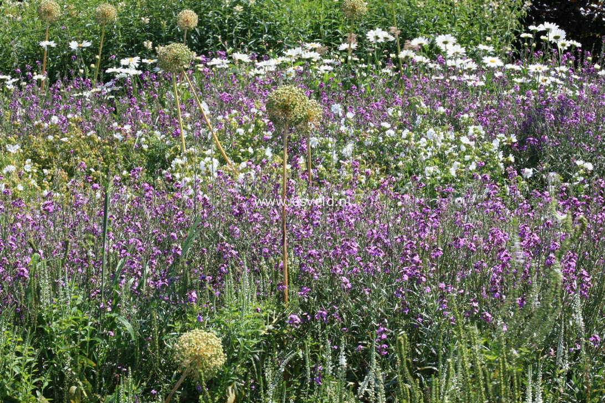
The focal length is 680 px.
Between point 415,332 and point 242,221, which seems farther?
point 242,221

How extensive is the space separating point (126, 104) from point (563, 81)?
4092 millimetres

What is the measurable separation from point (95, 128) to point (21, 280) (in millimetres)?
3080

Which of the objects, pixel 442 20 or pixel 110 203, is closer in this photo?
pixel 110 203

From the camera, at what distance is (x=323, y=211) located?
3301 mm

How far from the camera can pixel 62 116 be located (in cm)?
569

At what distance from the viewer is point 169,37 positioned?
7809mm

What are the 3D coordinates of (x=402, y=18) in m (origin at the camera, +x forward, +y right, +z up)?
(8.09, 1.20, 2.19)

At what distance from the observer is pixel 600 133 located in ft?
16.7

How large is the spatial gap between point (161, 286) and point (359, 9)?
12.8 ft

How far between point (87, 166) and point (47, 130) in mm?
781

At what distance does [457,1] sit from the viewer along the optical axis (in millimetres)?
8414

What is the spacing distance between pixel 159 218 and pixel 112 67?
14.0ft

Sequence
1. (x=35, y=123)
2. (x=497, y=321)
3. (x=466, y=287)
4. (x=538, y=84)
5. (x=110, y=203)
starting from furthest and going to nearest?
1. (x=538, y=84)
2. (x=35, y=123)
3. (x=110, y=203)
4. (x=466, y=287)
5. (x=497, y=321)

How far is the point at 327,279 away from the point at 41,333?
1.19 meters

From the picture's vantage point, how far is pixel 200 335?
2.02 metres

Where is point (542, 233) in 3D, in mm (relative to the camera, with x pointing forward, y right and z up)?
(3207, 1140, -154)

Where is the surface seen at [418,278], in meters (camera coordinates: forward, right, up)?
(2.81, 0.48, -0.32)

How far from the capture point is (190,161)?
4.70 m

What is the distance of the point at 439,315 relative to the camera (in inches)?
107

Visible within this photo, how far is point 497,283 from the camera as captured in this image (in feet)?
9.48

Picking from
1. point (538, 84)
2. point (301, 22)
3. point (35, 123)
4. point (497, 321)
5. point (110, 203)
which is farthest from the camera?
point (301, 22)

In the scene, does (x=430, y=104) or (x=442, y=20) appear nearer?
(x=430, y=104)
